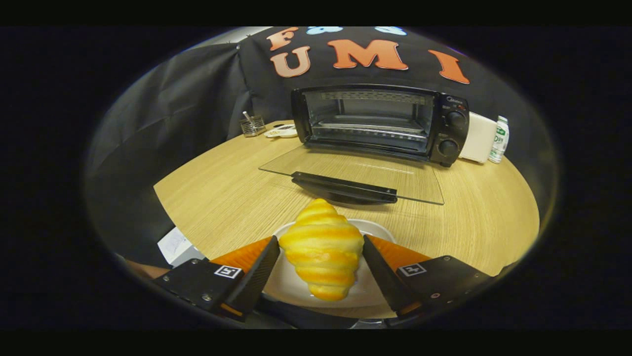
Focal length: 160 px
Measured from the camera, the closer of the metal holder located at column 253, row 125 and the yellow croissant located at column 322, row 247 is the yellow croissant.
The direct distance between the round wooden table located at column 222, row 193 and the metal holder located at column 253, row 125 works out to 47 cm.
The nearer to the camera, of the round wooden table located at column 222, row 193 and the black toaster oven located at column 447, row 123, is the black toaster oven.
